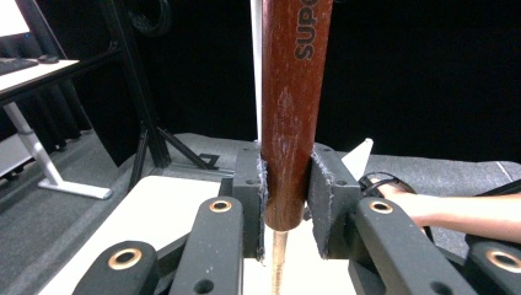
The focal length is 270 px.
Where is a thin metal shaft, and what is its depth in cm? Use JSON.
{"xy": [279, 235], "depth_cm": 11.1}
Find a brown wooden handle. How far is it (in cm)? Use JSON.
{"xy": [295, 19], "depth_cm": 7.1}
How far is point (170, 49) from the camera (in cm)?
140.1
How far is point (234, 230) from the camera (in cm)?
6.1
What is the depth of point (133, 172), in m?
1.54
